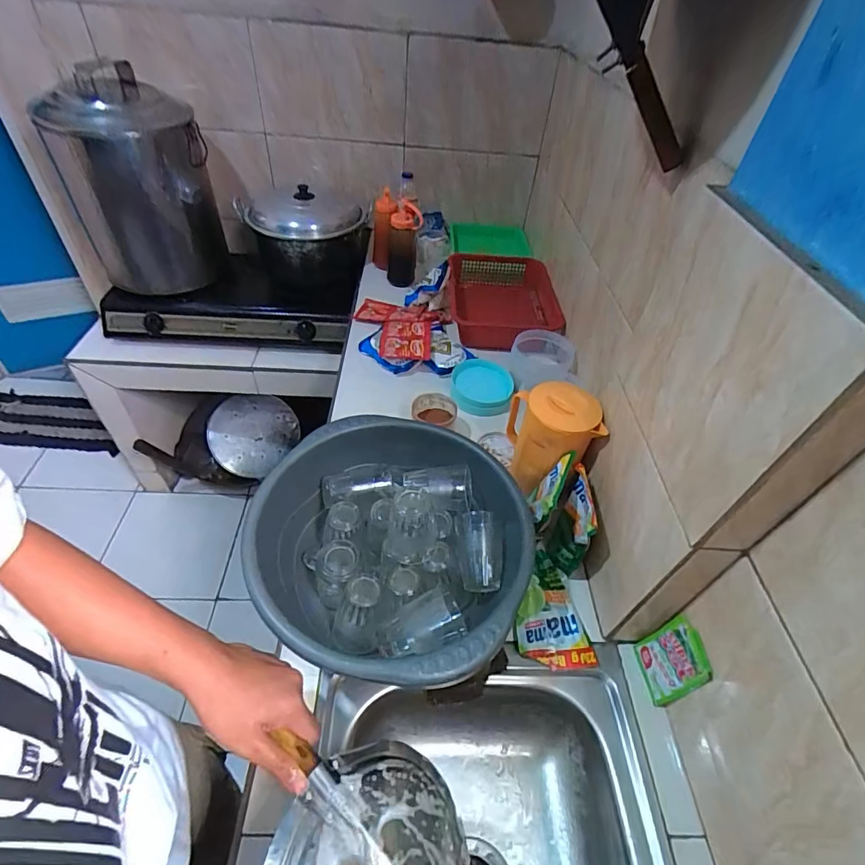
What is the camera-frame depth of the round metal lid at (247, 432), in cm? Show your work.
Opposite edges: (205, 438), (300, 438)
Actual size parallel to the image plane ~ 34.8 cm
Size in pixels = 300 - 205 = 95 px
Focal length ~ 460 px
Distance from the camera = focal length * actual size / size in pixels = 460 * 34.8 / 95 = 168.5 cm
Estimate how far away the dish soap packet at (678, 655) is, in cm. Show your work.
Opposite edges: (643, 677), (703, 643)
Actual size parallel to the image plane ~ 8.6 cm
Size in pixels = sqrt((703 - 643)**2 + (677 - 643)**2) = 69 px
Distance from the camera = focal length * actual size / size in pixels = 460 * 8.6 / 69 = 57.3 cm
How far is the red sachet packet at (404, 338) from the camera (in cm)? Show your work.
Opposite edges: (379, 340), (431, 340)
Actual size parallel to the image plane ~ 12.0 cm
Size in pixels = 431 - 379 = 52 px
Distance from the camera = focal length * actual size / size in pixels = 460 * 12.0 / 52 = 106.2 cm
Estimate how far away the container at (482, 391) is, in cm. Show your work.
Opposite edges: (450, 387), (514, 387)
Actual size parallel to the image plane ~ 13.6 cm
Size in pixels = 514 - 450 = 64 px
Distance from the camera = focal length * actual size / size in pixels = 460 * 13.6 / 64 = 97.8 cm
